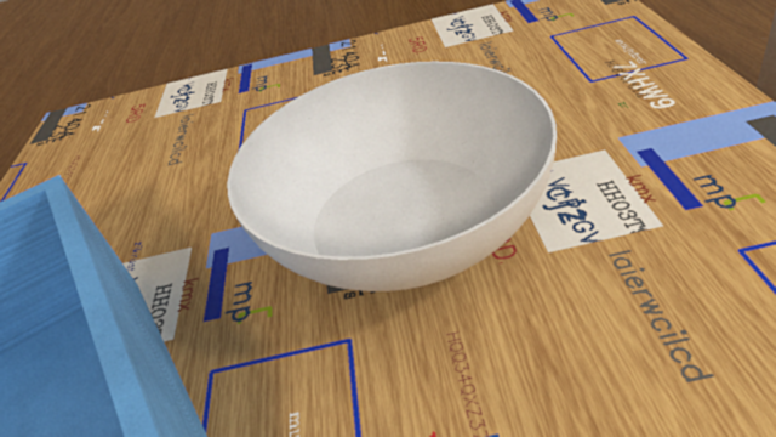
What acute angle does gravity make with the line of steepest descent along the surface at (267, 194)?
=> 31 degrees
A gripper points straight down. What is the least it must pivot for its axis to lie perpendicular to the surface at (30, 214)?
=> 90 degrees
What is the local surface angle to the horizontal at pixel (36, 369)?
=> 0 degrees
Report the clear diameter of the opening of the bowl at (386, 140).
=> 17 cm
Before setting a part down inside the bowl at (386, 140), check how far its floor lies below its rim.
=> 5 cm
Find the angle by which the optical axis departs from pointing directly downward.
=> 50 degrees
